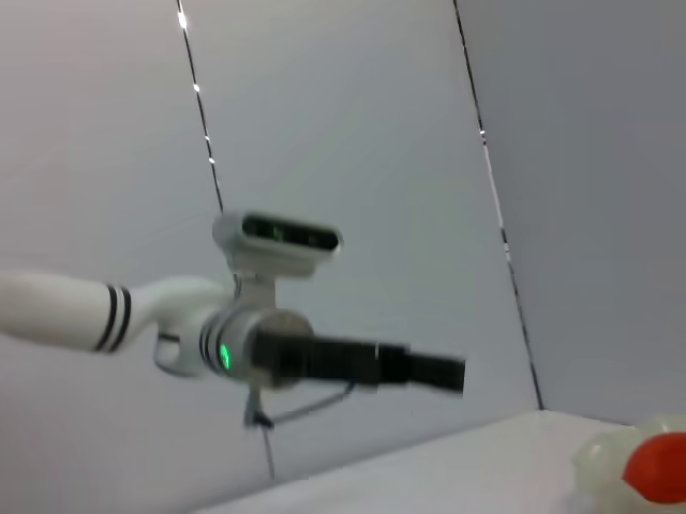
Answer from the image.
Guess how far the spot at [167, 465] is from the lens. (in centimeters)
82.0 centimeters
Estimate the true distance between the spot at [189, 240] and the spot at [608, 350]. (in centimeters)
55.1 centimeters
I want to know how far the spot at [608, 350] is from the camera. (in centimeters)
81.0 centimeters
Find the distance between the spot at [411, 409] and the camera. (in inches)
36.1 inches
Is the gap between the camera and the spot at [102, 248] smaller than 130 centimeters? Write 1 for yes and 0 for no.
1
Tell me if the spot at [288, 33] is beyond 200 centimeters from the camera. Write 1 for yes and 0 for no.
0
